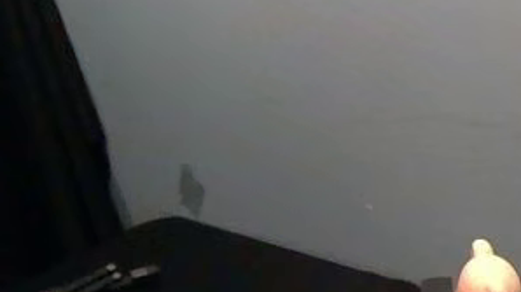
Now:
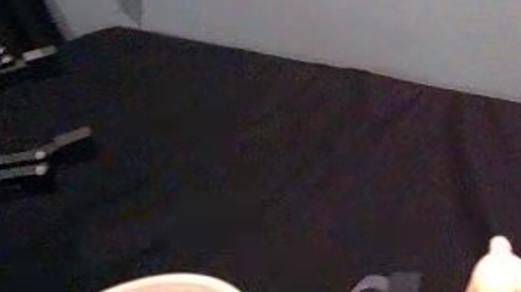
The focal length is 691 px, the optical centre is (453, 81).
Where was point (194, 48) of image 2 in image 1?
[250, 246]
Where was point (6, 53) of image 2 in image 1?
[116, 270]
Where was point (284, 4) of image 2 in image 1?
[338, 215]
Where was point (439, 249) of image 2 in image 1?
out of view
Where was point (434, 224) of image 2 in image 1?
out of view
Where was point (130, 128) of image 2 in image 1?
out of view
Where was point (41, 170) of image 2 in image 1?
out of view
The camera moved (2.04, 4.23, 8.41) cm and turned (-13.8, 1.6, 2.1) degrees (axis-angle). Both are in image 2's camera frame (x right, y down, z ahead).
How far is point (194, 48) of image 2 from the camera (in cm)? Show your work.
Same point in image 1: (250, 246)
Lens distortion: small
With the camera's turn undone = (250, 246) rotated by (13.8, -1.6, -2.1) degrees = (238, 85)
Disparity in x = 238 - 194 = 44 px
Pixels from centre = 238 - 453 = -215 px
Depth = (focal length * move right - pixels from centre * move ahead) / disparity = (691 * 2.04 - (-215) * 8.41) / 44 = (1409.64 - (-1808.15)) / 44 = 3217.79 / 44 = 73.1 cm
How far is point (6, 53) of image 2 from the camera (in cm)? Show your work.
Same point in image 1: (116, 270)
Lens distortion: too large to triangulate
Depth: about 41.1 cm
